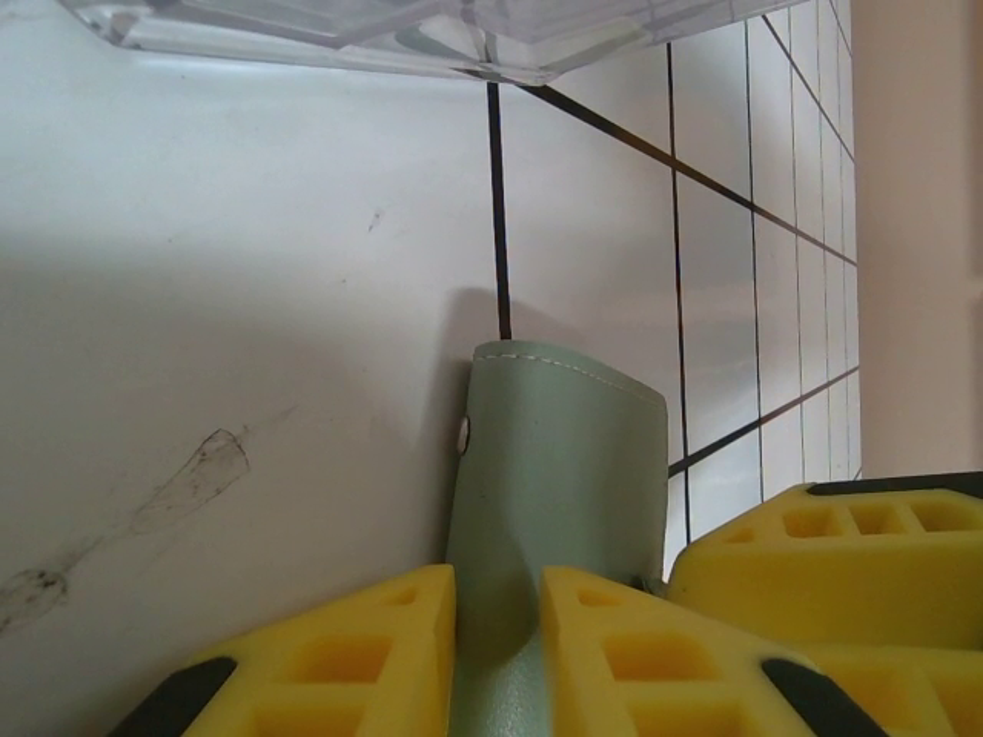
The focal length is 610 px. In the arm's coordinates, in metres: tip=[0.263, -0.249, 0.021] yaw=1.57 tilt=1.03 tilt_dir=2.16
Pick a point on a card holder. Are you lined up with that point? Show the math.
Card holder: pixel (562, 461)
Where the gripper would land, going straight down: (497, 593)
Error right in the picture ≈ 0.015 m
Error up in the picture ≈ 0.019 m
Picture right, in the arm's axes = (cos(yaw), sin(yaw)) = (cos(1.57), sin(1.57)) = (0.001, 1.000)
Picture up, in the arm's axes = (-sin(yaw), cos(yaw)) = (-1.000, 0.001)
Move = error right × picture right + error up × picture up = 0.015 × (0.001, 1.000) + 0.019 × (-1.000, 0.001) = (-0.019, 0.015) m
Goal = tip + move = (0.263, -0.249) + (-0.019, 0.015) = (0.244, -0.234) m
Distance to move = √((-0.019)² + 0.015²) = 0.024 m
Lined up (within 0.02 m)? 0.024 ≥ 0.02, so no
